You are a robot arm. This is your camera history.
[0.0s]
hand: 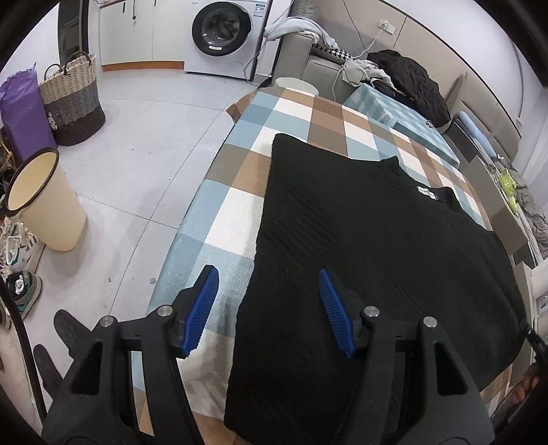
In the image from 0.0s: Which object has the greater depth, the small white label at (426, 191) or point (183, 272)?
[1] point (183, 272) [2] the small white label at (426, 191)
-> 2
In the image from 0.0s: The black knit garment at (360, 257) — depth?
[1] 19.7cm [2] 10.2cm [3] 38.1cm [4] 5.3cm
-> 1
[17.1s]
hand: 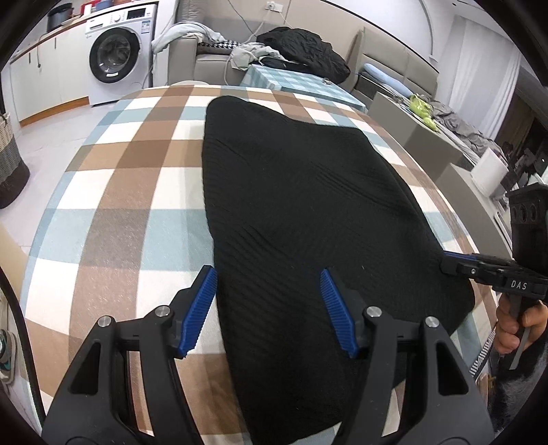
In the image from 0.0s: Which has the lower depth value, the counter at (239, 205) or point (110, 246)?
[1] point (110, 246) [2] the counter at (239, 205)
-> 2
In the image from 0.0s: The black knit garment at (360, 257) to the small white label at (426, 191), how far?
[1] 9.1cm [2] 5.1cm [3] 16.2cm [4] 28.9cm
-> 4
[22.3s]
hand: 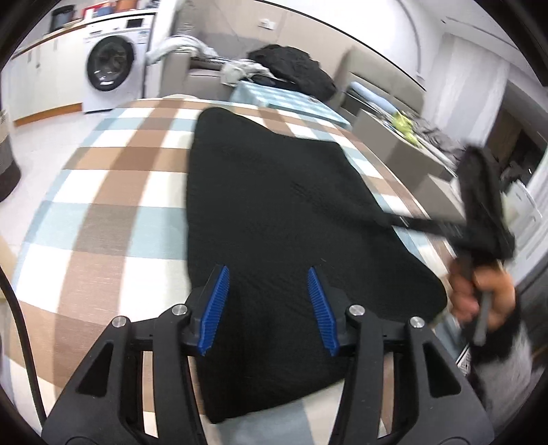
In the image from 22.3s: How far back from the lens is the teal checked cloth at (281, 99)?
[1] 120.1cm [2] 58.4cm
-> 1
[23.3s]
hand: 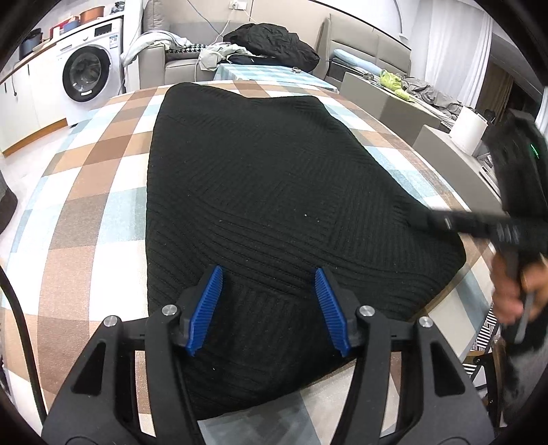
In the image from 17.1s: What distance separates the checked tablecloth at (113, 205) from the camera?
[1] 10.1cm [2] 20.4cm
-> 2
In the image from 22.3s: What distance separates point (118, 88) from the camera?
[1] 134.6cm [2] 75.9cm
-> 1
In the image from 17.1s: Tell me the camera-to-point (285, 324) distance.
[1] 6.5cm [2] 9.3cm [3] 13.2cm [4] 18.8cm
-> 3
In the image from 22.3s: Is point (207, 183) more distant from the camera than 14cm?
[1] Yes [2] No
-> 1
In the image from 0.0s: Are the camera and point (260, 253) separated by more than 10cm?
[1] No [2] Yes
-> 2
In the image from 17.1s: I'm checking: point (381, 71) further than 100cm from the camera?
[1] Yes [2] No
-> 1
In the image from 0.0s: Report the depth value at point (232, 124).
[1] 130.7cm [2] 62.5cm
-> 1
